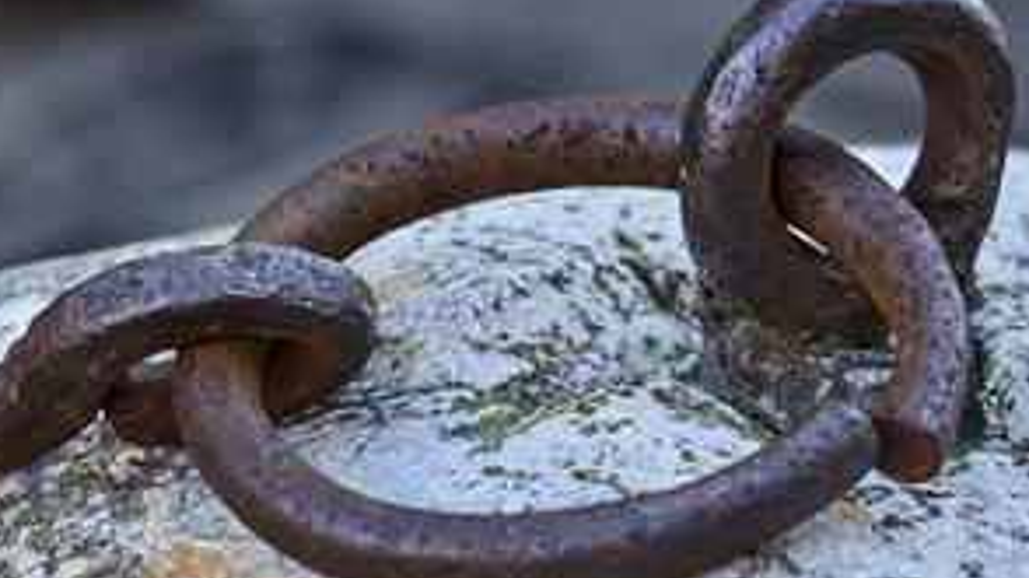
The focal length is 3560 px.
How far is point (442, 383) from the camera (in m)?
0.552
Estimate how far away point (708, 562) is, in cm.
49.2
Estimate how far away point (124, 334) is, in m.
0.521
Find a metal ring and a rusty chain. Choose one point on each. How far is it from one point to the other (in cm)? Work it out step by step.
Metal ring: at (603, 527), depth: about 48.9 cm
Rusty chain: at (288, 355), depth: about 54.2 cm
Offset across the image: about 4.7 cm
Depth offset = 54.2 - 48.9 = 5.3 cm
Distance = sqrt(offset across the image^2 + depth offset^2) = sqrt(4.7^2 + 5.3^2) = 7.1 cm
